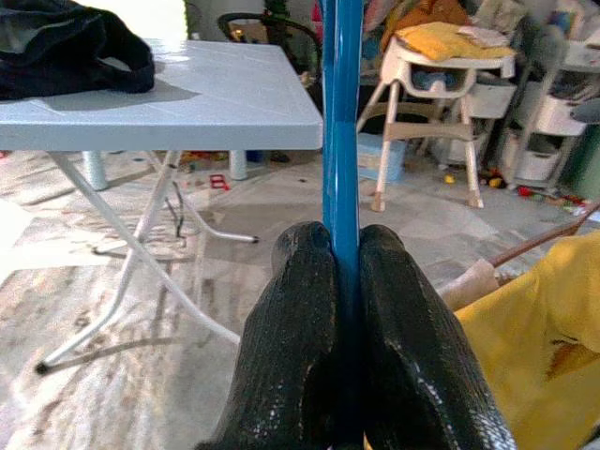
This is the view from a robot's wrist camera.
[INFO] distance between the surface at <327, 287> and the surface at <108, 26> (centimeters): 71.4
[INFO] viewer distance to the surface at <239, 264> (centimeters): 139.5
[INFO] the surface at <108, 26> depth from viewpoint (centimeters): 62.0
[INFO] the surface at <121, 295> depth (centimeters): 101.1
